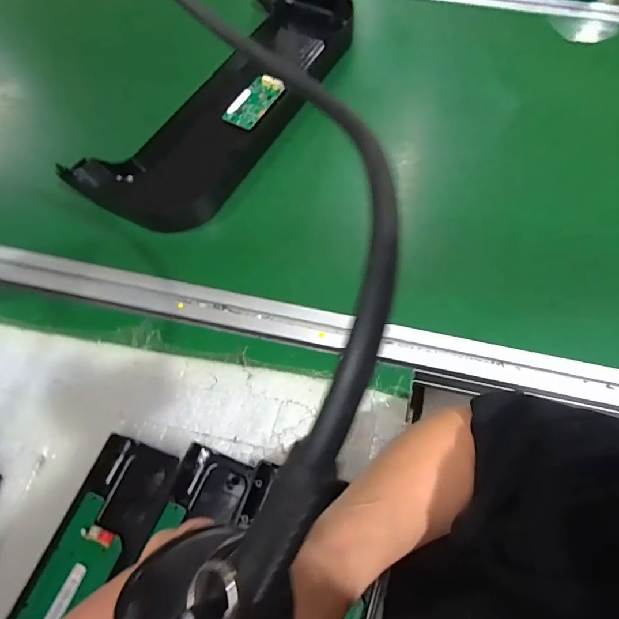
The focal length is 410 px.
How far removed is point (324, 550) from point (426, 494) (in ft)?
0.275

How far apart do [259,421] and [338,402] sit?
36.4 centimetres

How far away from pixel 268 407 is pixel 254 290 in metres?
0.208

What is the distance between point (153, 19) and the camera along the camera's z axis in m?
0.640

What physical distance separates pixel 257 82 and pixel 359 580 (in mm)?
640

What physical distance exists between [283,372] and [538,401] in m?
0.250

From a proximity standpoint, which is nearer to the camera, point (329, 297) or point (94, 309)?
point (94, 309)

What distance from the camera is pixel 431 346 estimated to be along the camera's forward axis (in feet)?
1.486

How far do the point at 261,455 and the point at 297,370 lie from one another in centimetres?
9.2

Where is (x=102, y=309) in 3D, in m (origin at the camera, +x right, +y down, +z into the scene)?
(-0.237, 0.001, 0.497)

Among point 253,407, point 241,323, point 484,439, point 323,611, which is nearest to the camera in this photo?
point 323,611

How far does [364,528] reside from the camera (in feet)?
0.703

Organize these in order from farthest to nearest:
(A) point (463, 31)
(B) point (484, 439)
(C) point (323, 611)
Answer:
1. (A) point (463, 31)
2. (B) point (484, 439)
3. (C) point (323, 611)

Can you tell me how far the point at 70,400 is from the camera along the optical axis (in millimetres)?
435

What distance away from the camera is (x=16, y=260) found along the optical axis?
1.765ft

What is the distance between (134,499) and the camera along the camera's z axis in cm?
39.5

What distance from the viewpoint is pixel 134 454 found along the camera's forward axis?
1.342 feet

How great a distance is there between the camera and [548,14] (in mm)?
639

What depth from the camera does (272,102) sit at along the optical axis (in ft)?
1.980

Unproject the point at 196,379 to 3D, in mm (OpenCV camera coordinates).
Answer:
(-116, 75, 441)

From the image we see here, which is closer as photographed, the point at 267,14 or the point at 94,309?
the point at 94,309

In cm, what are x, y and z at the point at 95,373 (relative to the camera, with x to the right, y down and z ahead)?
(-22.0, 6.8, 44.8)
